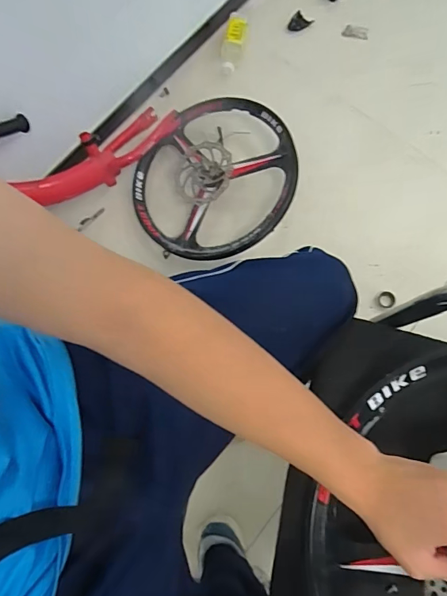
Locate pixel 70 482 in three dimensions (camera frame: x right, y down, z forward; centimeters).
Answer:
(-14.9, 18.9, 43.5)

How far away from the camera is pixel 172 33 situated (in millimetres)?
1184

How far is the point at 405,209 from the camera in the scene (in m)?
1.07

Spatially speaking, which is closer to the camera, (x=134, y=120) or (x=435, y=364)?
(x=435, y=364)

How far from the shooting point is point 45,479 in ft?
1.40

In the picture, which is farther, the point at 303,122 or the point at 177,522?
the point at 303,122

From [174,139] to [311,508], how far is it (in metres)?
0.92

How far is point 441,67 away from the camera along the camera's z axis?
46.30 inches

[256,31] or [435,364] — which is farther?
[256,31]

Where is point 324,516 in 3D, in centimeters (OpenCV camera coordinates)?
(11.7, 24.9, 44.8)

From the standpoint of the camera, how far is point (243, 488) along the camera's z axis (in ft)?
2.90

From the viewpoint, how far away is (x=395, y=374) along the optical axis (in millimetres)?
455

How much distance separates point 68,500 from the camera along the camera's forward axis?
1.411ft

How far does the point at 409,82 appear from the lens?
3.871 ft

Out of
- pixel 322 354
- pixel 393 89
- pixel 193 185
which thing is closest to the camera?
pixel 322 354

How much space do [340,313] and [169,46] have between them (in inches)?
39.90

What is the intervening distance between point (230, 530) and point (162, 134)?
92.1 centimetres

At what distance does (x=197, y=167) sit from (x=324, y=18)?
0.67m

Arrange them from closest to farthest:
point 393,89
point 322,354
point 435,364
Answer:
point 435,364
point 322,354
point 393,89

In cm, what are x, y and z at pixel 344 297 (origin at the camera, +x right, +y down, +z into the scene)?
(15.5, 0.2, 51.0)

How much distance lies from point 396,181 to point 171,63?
27.04 inches

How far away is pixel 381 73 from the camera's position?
3.983 feet

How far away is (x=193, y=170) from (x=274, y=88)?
1.288 feet
